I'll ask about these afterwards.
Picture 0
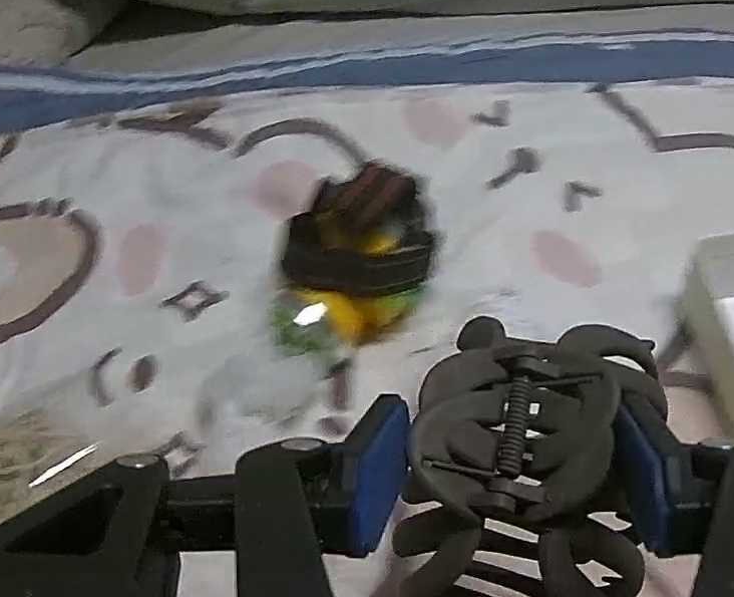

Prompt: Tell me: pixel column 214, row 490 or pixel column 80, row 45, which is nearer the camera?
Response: pixel column 214, row 490

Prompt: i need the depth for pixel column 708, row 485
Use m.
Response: 0.100 meters

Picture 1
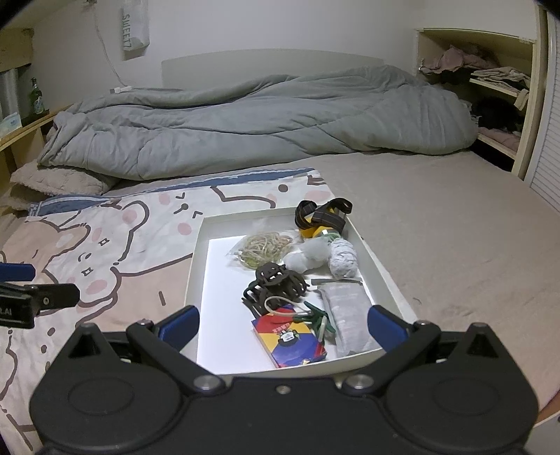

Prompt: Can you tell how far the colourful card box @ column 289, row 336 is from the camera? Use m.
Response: 0.312 meters

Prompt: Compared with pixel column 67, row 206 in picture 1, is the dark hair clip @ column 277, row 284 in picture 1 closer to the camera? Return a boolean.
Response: true

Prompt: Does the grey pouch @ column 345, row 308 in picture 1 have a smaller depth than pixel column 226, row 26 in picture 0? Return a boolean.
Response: true

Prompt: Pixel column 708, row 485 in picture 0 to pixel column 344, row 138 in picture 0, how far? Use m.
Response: 0.400 meters

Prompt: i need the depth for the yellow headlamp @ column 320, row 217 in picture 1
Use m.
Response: 0.449 meters

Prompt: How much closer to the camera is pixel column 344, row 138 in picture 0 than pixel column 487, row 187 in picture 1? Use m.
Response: 0.232 meters

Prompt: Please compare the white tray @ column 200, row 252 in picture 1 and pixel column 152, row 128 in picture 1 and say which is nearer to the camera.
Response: the white tray @ column 200, row 252 in picture 1

